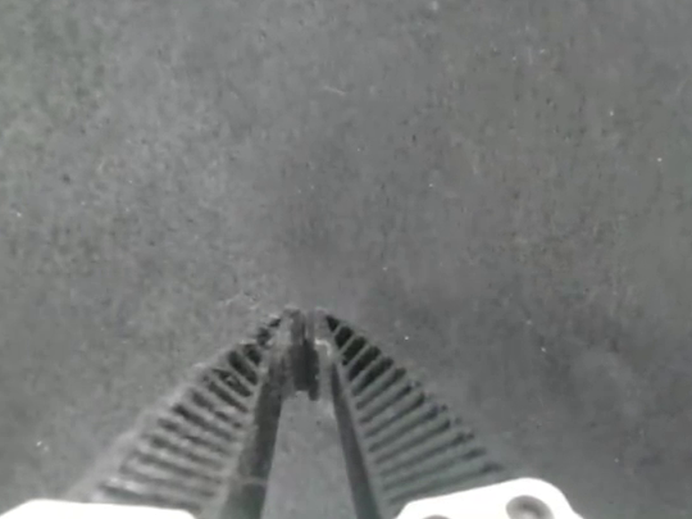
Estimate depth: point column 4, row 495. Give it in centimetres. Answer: 15.1 cm
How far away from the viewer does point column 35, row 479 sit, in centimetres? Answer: 15.0 cm
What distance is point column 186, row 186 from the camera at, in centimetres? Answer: 14.0 cm
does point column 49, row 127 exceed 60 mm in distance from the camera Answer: yes
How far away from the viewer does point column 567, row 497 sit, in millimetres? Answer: 147 mm
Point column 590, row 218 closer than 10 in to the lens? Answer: yes
